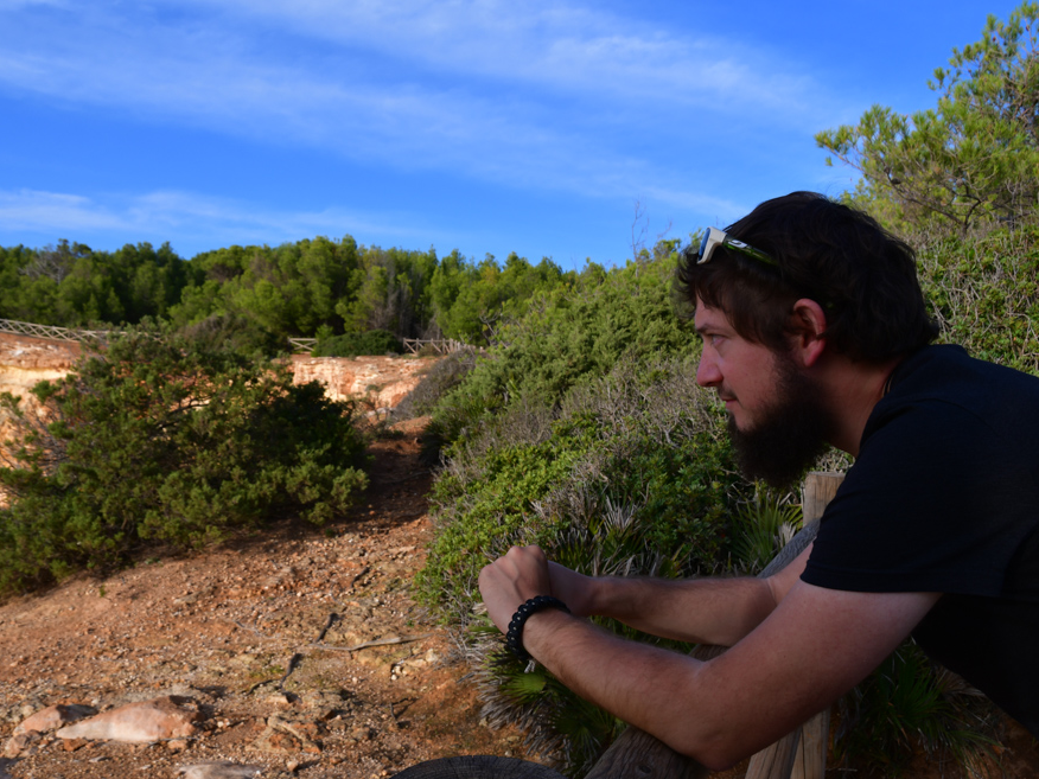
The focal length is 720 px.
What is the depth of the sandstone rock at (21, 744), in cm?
352.0
